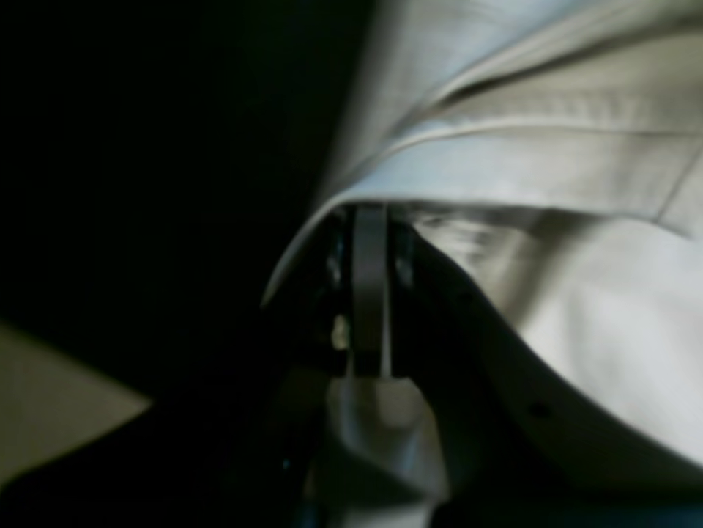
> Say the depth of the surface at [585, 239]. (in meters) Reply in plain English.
The camera is separated from the surface at [585, 239] by 0.14 m.
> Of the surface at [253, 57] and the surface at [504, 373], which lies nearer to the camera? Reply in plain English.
Looking at the surface at [253, 57] and the surface at [504, 373], the camera sits closer to the surface at [504, 373].
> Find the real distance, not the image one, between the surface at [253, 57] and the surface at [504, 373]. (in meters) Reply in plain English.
Between the surface at [253, 57] and the surface at [504, 373], the distance is 0.14 m.
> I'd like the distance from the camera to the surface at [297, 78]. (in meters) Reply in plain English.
The surface at [297, 78] is at a depth of 0.15 m.
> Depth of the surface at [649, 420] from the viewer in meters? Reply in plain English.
The depth of the surface at [649, 420] is 0.15 m.
